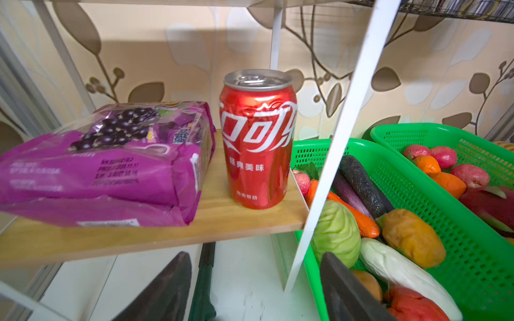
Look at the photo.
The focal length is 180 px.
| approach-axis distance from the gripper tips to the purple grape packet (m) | 0.058 |
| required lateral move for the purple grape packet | left |
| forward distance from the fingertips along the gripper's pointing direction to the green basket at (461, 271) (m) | 0.099 |
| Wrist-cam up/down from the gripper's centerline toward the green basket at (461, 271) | down |
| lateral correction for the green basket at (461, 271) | right |
